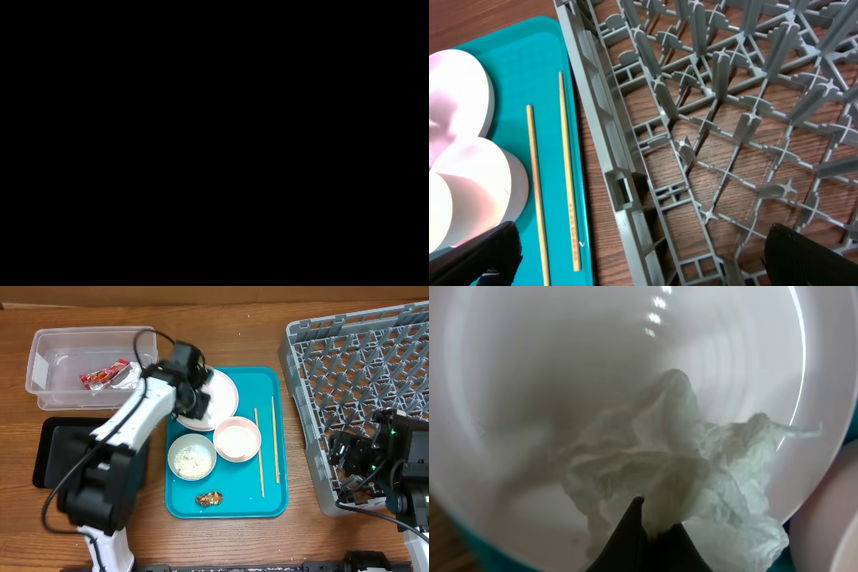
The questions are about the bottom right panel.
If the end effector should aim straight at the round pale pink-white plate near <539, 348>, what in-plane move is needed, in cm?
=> 4.6 cm to the left; 3.8 cm up
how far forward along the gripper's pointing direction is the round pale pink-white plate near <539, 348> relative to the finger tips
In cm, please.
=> approximately 5.2 cm
